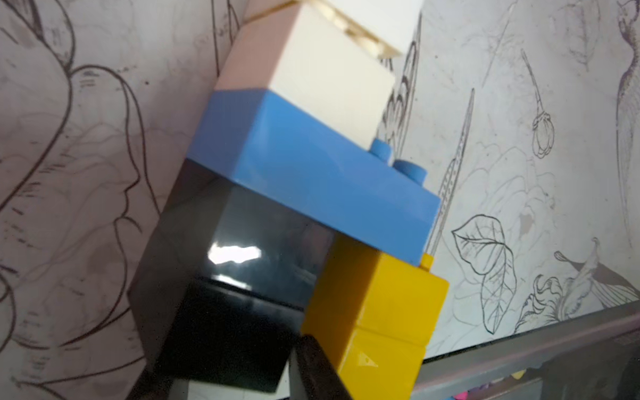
distance from camera to the point at (600, 83) (millimeters)	230
the point at (607, 349) distance from viewpoint (millimeters)	280
lens-to-point at (538, 262) distance (millimeters)	225
further back: the point at (110, 167) or the point at (617, 29)	point at (617, 29)
